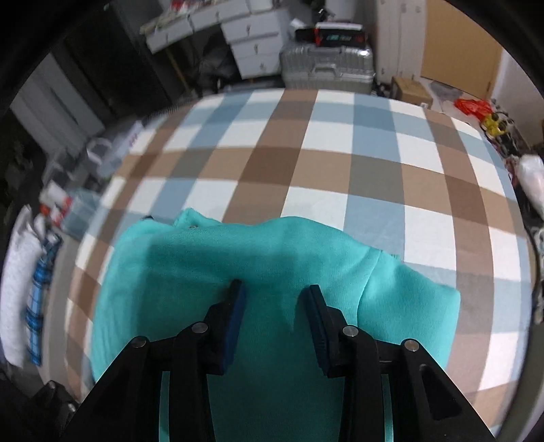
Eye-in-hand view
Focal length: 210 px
### Estimate how far from the lens the spot at <210, 162> is. No need to be exact.
22 centimetres

### Work out how far the spot at <112, 279> is from the camera's viewpoint. No need to be exact.
15 centimetres

### Give me the range from the camera to the spot at <369, 76>. No need to be exact.
65 centimetres

### Tell me the distance from the viewpoint to the spot at <258, 320>. No need to be exact.
12 centimetres

### In this picture, how far from the camera is the spot at <310, 93>? No need to be exact.
25 centimetres

